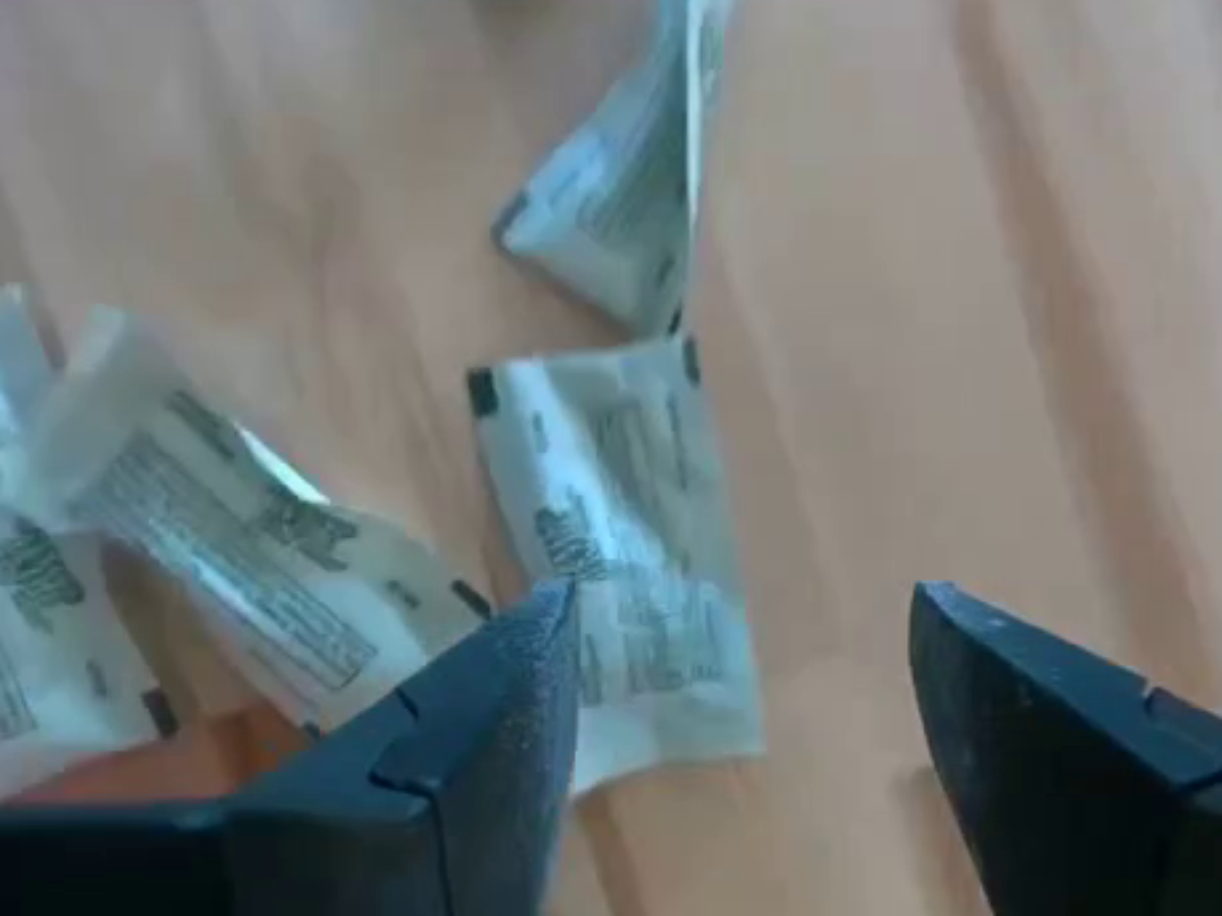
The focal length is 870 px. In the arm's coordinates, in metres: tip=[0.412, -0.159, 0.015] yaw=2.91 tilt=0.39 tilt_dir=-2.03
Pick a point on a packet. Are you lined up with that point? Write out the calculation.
Packet: at (30, 677)
Going straight down, the gripper lands at: (737, 596)
Error right in the image ≈ -0.094 m
Error up in the image ≈ -0.009 m
Image right, in the arm's axes = (cos(yaw), sin(yaw)) = (cos(2.91), sin(2.91)) = (-0.973, 0.230)
Image up, in the arm's axes = (-sin(yaw), cos(yaw)) = (-0.230, -0.973)
Move = error right * image right + error up * image up = -0.094 * (-0.973, 0.230) + (-0.009) * (-0.230, -0.973) = (0.094, -0.013) m
New position = tip + move = (0.412, -0.159) + (0.094, -0.013) = (0.506, -0.172) m
Length of the move = sqrt(0.094^2 + (-0.013)^2) = 0.095 m
Lined up (within 0.02 m)? 0.095 >= 0.02, so no
